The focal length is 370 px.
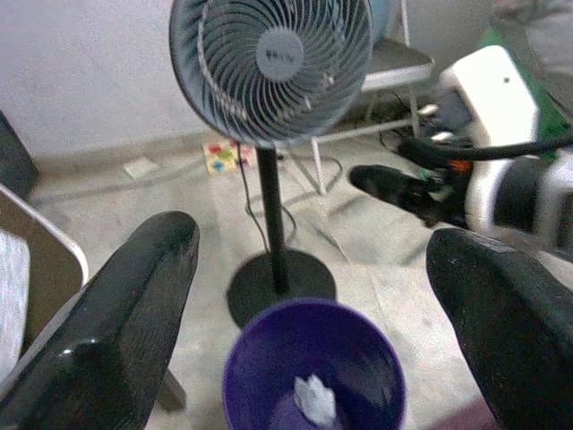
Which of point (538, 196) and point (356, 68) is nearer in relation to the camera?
point (538, 196)

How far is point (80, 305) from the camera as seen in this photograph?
6.0cm

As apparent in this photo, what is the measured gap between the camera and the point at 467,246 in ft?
0.28

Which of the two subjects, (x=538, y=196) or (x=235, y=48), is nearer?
(x=538, y=196)

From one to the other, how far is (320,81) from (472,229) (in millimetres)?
354

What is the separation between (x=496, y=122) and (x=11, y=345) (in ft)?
1.08

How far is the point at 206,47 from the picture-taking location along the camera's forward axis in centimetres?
44.9

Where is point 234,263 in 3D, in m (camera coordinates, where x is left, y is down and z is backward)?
(0.158, 0.142, -1.040)

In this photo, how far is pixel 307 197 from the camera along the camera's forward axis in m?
1.23

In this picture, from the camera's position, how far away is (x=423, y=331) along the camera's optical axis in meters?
0.91

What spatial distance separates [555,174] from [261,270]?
2.842 feet

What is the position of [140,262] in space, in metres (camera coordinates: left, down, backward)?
(0.029, 0.009, -0.070)

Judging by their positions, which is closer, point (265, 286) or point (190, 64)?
point (190, 64)

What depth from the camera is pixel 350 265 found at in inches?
40.98

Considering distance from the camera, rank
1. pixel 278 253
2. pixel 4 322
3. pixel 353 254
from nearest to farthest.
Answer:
pixel 4 322, pixel 278 253, pixel 353 254

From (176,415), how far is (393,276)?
0.64 meters

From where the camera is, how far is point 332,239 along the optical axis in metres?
1.10

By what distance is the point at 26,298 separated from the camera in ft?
0.87

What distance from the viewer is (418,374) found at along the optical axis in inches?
33.15

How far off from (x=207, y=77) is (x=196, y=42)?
0.142ft

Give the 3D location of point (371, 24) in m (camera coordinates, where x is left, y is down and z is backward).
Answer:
(-0.109, -0.251, -0.480)

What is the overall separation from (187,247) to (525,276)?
0.247ft

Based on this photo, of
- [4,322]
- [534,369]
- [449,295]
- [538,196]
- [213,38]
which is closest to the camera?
[534,369]
